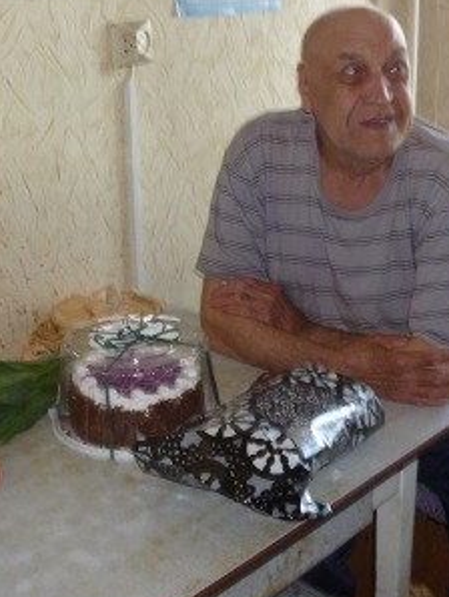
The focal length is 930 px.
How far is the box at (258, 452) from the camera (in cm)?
136.7
